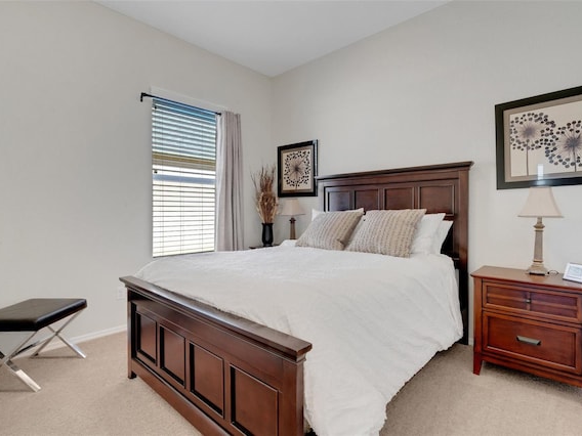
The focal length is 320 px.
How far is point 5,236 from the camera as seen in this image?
8.12ft

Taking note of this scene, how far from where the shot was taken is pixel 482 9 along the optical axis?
262 cm

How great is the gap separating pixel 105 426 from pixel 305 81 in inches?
152

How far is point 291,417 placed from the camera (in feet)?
3.60

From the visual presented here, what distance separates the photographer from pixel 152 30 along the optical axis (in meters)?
3.27

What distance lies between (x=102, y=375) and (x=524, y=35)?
3.99 metres

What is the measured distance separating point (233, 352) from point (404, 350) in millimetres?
845

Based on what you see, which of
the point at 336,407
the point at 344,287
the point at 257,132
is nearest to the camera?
the point at 336,407

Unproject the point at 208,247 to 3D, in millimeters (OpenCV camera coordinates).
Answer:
(-981, 348, 3814)

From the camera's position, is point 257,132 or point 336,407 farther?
point 257,132

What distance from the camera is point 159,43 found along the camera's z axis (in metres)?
3.32

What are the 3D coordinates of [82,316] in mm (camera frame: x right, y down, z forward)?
(-1833, 870, 2846)

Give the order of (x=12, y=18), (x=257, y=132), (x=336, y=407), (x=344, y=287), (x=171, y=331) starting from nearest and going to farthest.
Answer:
(x=336, y=407), (x=344, y=287), (x=171, y=331), (x=12, y=18), (x=257, y=132)

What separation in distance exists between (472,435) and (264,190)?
130 inches

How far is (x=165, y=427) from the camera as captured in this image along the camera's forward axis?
1672mm

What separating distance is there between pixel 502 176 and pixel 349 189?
1.40 meters

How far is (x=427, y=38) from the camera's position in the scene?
294 cm

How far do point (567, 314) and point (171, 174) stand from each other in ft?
11.5

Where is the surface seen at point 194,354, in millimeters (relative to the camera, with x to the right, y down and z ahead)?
(-492, 696, 1631)

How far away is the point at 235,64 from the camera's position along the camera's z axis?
13.2 feet

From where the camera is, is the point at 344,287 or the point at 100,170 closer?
the point at 344,287

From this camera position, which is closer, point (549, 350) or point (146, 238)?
point (549, 350)

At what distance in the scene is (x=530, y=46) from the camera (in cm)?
239
